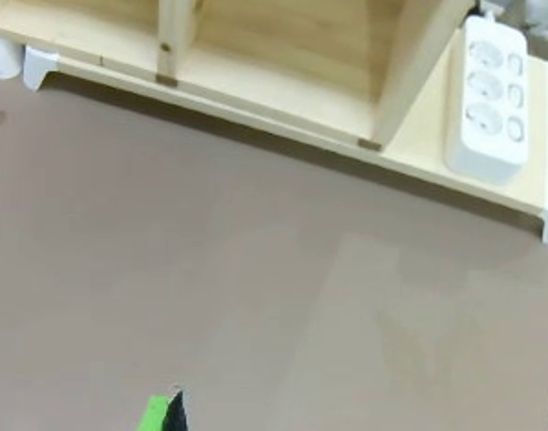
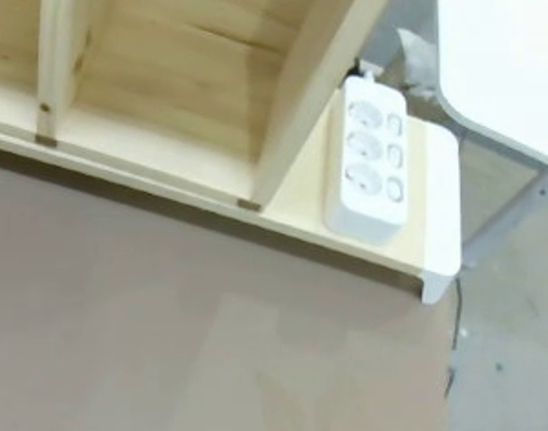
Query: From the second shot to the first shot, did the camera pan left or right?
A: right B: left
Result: B
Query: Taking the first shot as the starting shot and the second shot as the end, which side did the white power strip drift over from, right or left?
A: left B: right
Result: B
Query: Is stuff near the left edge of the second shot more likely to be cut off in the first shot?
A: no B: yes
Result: A
